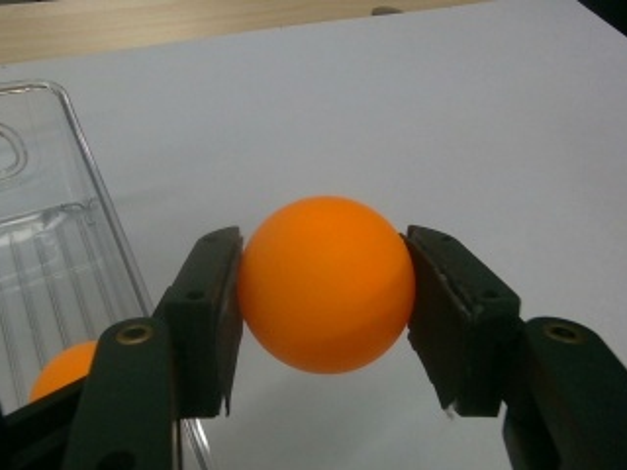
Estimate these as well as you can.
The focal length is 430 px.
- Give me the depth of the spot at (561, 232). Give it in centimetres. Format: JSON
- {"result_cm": 29}
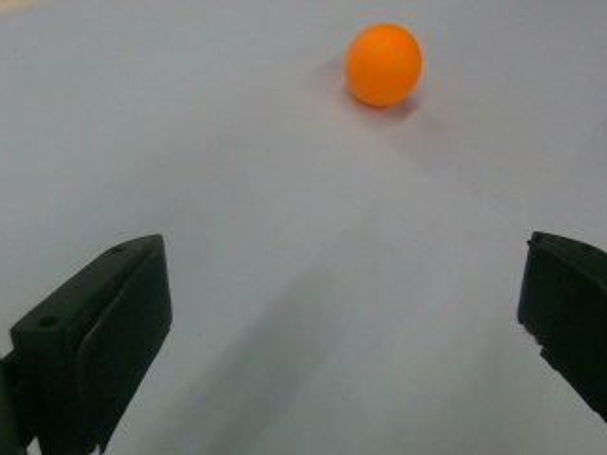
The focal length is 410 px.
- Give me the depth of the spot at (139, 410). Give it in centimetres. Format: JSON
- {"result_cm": 13}
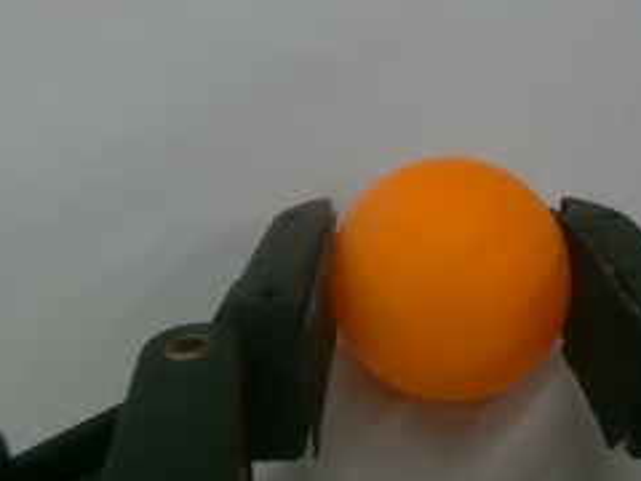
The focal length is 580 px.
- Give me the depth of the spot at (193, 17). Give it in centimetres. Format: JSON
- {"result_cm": 16}
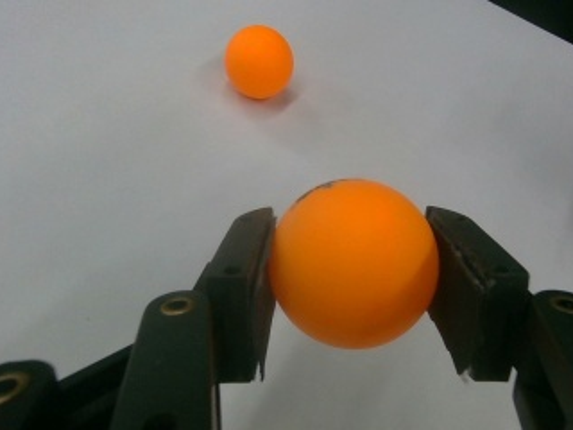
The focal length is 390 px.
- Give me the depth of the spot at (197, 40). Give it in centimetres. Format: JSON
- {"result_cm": 26}
